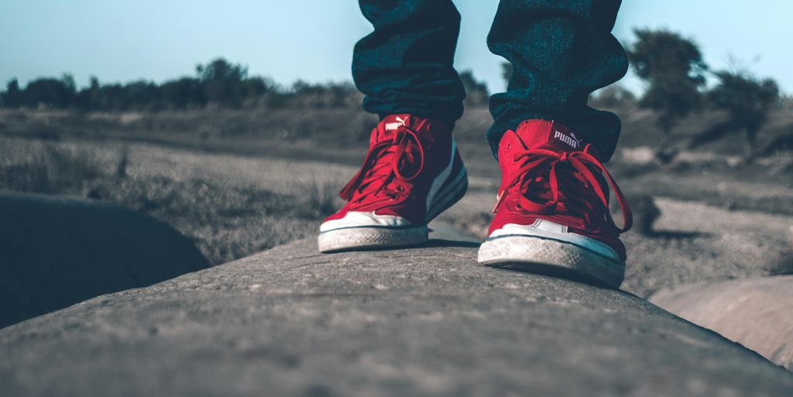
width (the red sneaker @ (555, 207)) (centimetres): 11.5
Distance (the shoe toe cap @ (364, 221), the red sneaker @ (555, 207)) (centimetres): 17.5
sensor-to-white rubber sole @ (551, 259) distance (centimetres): 69.4
